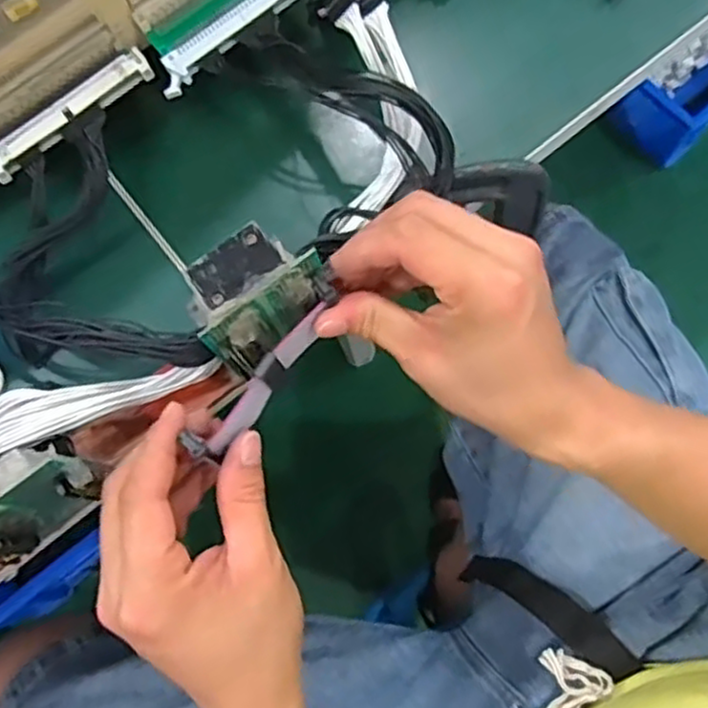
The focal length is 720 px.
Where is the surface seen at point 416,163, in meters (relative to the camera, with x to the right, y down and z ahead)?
(0.033, -0.101, 0.382)

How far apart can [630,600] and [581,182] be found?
37.77 inches

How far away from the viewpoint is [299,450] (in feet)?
3.664

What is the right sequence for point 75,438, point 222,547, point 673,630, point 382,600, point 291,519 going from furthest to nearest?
point 291,519 → point 382,600 → point 673,630 → point 75,438 → point 222,547

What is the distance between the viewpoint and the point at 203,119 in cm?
43.3

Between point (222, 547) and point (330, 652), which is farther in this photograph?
point (330, 652)

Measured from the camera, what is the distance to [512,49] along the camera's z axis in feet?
1.502

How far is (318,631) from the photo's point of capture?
590mm

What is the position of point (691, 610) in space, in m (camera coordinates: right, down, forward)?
(0.206, 0.156, 0.430)

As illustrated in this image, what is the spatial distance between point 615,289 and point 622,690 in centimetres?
29.0

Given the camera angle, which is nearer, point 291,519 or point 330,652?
point 330,652

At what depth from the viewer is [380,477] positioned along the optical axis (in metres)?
1.051

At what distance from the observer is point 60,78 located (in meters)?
0.397

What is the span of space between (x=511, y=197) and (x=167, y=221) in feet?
0.641

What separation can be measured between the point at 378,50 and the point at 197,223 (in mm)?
139

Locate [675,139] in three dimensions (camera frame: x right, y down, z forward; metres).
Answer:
(0.508, -0.339, 1.112)

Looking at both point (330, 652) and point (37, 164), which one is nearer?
point (37, 164)

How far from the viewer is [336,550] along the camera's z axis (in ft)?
3.637

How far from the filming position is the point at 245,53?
0.418m

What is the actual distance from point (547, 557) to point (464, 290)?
275 millimetres

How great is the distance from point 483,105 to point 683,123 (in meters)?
0.755

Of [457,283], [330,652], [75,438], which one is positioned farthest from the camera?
[330,652]

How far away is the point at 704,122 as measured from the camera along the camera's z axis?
1.089 m
